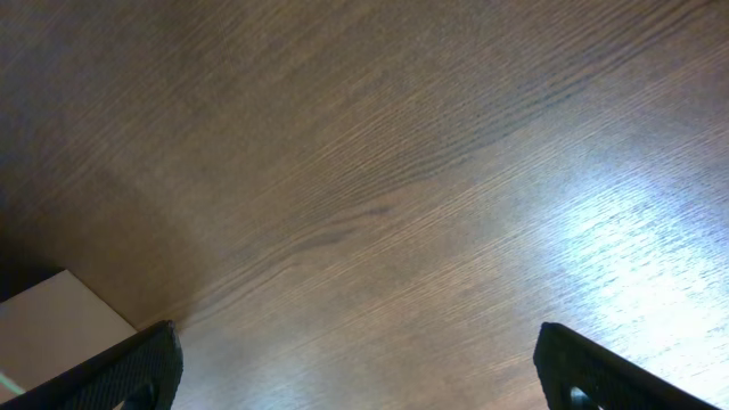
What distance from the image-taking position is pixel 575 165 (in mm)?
281

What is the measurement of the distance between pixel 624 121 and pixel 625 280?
0.132 meters

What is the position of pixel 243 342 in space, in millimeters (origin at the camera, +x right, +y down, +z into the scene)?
(-118, 139, 368)

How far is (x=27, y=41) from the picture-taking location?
30.1 centimetres

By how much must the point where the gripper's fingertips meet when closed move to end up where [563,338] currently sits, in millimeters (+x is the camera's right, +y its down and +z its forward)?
(46, -4, -11)

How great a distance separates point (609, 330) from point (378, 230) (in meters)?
0.220

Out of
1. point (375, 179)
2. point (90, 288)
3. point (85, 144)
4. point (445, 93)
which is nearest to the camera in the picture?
point (445, 93)

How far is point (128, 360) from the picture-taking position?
0.240 ft

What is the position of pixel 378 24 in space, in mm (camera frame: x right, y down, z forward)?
(13, -130, 267)

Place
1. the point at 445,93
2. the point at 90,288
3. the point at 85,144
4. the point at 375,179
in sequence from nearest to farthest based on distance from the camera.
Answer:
the point at 445,93
the point at 375,179
the point at 85,144
the point at 90,288

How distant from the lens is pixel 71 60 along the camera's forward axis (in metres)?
0.302

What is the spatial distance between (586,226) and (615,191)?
0.034m

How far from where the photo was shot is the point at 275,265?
33.7 centimetres

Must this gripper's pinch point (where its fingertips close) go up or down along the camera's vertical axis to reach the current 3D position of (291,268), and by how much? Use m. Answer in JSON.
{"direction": "down", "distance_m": 0.024}

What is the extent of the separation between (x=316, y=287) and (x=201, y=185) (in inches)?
5.38

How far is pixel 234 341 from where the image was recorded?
0.369 m

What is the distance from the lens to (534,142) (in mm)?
279

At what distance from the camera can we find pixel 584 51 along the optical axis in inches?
10.14

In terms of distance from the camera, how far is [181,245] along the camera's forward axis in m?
0.342

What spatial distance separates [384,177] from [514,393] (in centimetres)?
24.3

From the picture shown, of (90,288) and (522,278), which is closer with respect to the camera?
(522,278)

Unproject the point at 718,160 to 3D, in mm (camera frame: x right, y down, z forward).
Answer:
(261, -32, 268)

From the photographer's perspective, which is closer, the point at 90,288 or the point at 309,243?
the point at 309,243

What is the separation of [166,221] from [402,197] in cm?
21.5

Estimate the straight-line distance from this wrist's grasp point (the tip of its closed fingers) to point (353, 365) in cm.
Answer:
29.3

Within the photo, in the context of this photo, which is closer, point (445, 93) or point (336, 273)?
point (445, 93)

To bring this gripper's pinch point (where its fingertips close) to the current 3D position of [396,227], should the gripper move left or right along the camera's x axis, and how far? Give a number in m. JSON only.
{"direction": "right", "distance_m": 0.030}
